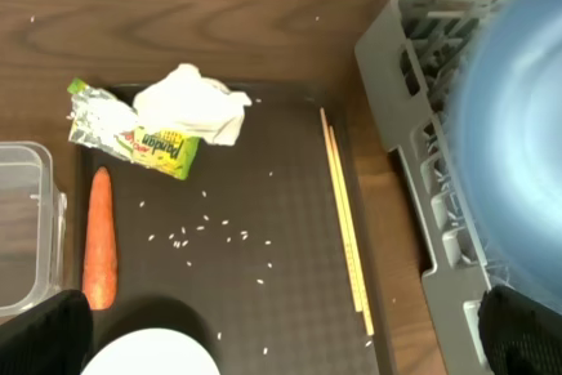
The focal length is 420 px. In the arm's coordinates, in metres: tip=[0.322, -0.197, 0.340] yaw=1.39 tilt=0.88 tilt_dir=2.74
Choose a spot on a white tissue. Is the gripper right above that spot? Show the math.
White tissue: pixel (200, 103)
Spot straight below the gripper: (189, 327)
Error right in the image ≈ -0.013 m, ignoring height (the point only appears right of the landing spot because of the viewpoint)
Error up in the image ≈ 0.225 m
Image right, in the arm's axes = (cos(yaw), sin(yaw)) = (cos(1.39), sin(1.39)) = (0.180, 0.984)
Image up, in the arm's axes = (-sin(yaw), cos(yaw)) = (-0.984, 0.180)
Move = error right · image right + error up · image up = -0.013 · (0.180, 0.984) + 0.225 · (-0.984, 0.180) = (-0.224, 0.028) m
Target = tip + move = (0.322, -0.197) + (-0.224, 0.028) = (0.098, -0.169) m
Distance to move = √((-0.224)² + 0.028²) = 0.226 m
Lined up (within 0.02 m)? 0.226 ≥ 0.02, so no
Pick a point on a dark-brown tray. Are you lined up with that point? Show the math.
Dark-brown tray: pixel (258, 276)
Spot straight below the gripper: (189, 327)
Error right in the image ≈ 0.065 m
Error up in the image ≈ 0.051 m
Image right, in the arm's axes = (cos(yaw), sin(yaw)) = (cos(1.39), sin(1.39)) = (0.180, 0.984)
Image up, in the arm's axes = (-sin(yaw), cos(yaw)) = (-0.984, 0.180)
Move = error right · image right + error up · image up = 0.065 · (0.180, 0.984) + 0.051 · (-0.984, 0.180) = (-0.038, 0.073) m
Target = tip + move = (0.322, -0.197) + (-0.038, 0.073) = (0.284, -0.124) m
Distance to move = √((-0.038)² + 0.073²) = 0.082 m
Lined up (within 0.02 m)? 0.082 ≥ 0.02, so no
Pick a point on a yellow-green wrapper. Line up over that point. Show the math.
Yellow-green wrapper: pixel (129, 135)
Spot straight below the gripper: (189, 327)
Error right in the image ≈ -0.080 m
Error up in the image ≈ 0.184 m
Image right, in the arm's axes = (cos(yaw), sin(yaw)) = (cos(1.39), sin(1.39)) = (0.180, 0.984)
Image up, in the arm's axes = (-sin(yaw), cos(yaw)) = (-0.984, 0.180)
Move = error right · image right + error up · image up = -0.080 · (0.180, 0.984) + 0.184 · (-0.984, 0.180) = (-0.195, -0.046) m
Target = tip + move = (0.322, -0.197) + (-0.195, -0.046) = (0.127, -0.243) m
Distance to move = √((-0.195)² + (-0.046)²) = 0.200 m
Already lined up (within 0.02 m)? 0.200 ≥ 0.02, so no
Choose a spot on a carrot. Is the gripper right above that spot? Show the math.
Carrot: pixel (99, 239)
Spot straight below the gripper: (189, 327)
Error right in the image ≈ -0.090 m
Error up in the image ≈ 0.074 m
Image right, in the arm's axes = (cos(yaw), sin(yaw)) = (cos(1.39), sin(1.39)) = (0.180, 0.984)
Image up, in the arm's axes = (-sin(yaw), cos(yaw)) = (-0.984, 0.180)
Move = error right · image right + error up · image up = -0.090 · (0.180, 0.984) + 0.074 · (-0.984, 0.180) = (-0.089, -0.075) m
Target = tip + move = (0.322, -0.197) + (-0.089, -0.075) = (0.233, -0.272) m
Distance to move = √((-0.089)² + (-0.075)²) = 0.116 m
Lined up (within 0.02 m)? 0.116 ≥ 0.02, so no
